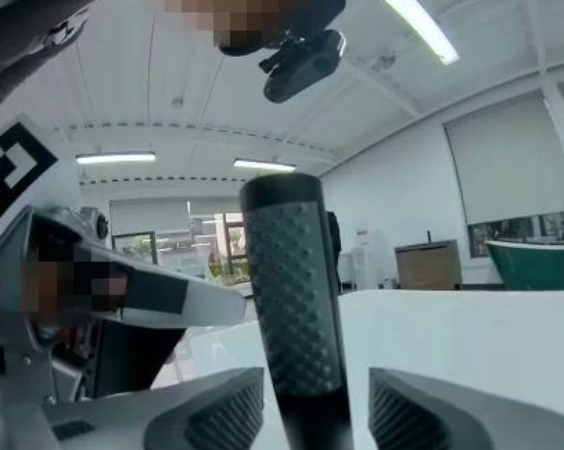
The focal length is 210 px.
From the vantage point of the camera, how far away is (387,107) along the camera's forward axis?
279.1cm

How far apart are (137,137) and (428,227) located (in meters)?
4.340

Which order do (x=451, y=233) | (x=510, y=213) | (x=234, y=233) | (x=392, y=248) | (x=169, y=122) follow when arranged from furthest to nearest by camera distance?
(x=234, y=233), (x=392, y=248), (x=169, y=122), (x=451, y=233), (x=510, y=213)

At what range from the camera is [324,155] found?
4.064 m

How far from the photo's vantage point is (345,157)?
3.967 metres

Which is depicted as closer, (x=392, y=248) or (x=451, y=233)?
(x=451, y=233)

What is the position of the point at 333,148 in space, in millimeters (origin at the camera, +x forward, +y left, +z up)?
(4063, -980, 1543)

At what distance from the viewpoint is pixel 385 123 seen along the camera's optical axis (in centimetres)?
315.5

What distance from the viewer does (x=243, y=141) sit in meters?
3.343

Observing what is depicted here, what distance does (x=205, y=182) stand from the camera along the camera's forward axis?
486.3 centimetres

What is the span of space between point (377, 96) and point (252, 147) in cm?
201.4

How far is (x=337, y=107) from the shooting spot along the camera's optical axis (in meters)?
2.854

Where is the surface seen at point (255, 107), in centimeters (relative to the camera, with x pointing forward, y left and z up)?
(277.3, 38.6, 160.2)

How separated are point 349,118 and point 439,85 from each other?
140.8cm

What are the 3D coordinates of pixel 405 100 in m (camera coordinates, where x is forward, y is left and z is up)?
(2.400, -1.576, 1.767)

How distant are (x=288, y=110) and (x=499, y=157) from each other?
294.0 cm

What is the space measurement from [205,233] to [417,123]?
4.782 metres

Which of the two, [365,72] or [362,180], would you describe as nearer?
[365,72]

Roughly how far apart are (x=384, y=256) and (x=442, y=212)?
1.236 m

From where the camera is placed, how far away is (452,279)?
195.1 centimetres

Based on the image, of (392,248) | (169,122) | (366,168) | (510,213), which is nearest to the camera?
(510,213)

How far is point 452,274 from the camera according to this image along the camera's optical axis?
76.97 inches

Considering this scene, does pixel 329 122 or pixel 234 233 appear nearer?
pixel 329 122
